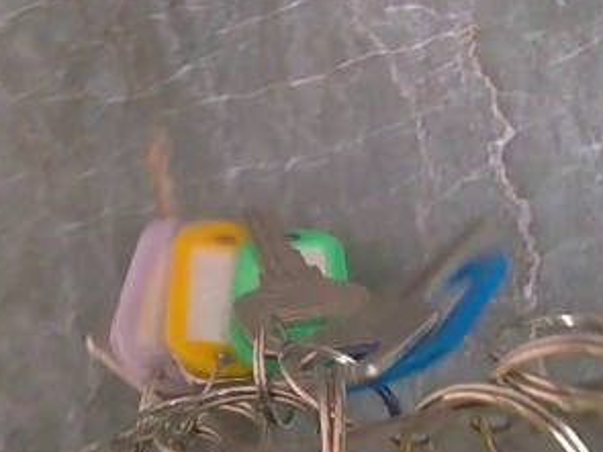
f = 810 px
front-most of the point at (93, 174), the point at (191, 330): The point at (191, 330)
straight-line distance the point at (137, 154) to the point at (432, 228): 0.08 metres
depth reading for the point at (432, 228): 0.19 metres
the point at (88, 234) depth from viewpoint: 0.21 metres
the point at (137, 154) camera depth: 0.20 metres
